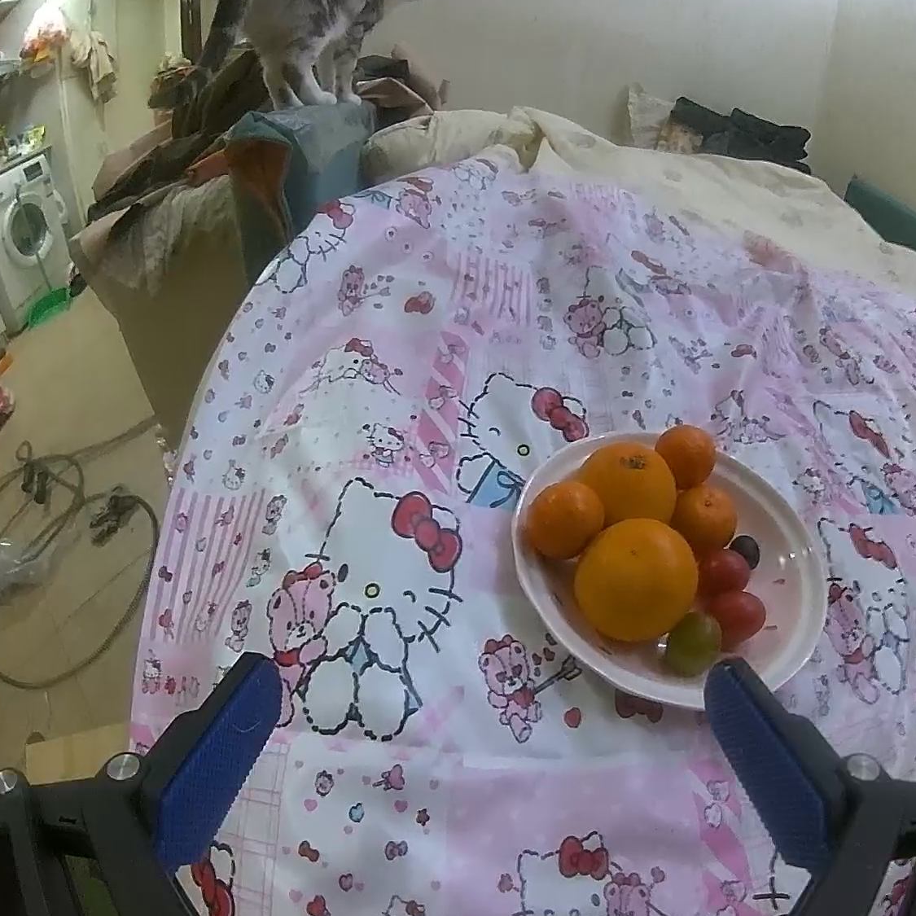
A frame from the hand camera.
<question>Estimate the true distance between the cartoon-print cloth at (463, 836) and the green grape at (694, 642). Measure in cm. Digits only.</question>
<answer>14.6</answer>
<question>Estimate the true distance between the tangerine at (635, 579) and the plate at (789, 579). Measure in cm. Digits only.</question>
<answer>13.0</answer>
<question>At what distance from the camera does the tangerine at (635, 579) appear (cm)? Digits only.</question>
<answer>23.2</answer>
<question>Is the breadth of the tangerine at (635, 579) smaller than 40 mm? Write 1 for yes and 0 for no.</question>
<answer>0</answer>
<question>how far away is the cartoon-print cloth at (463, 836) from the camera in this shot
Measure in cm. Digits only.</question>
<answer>18.0</answer>
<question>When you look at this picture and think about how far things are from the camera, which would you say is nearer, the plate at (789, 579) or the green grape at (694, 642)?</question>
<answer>green grape</answer>
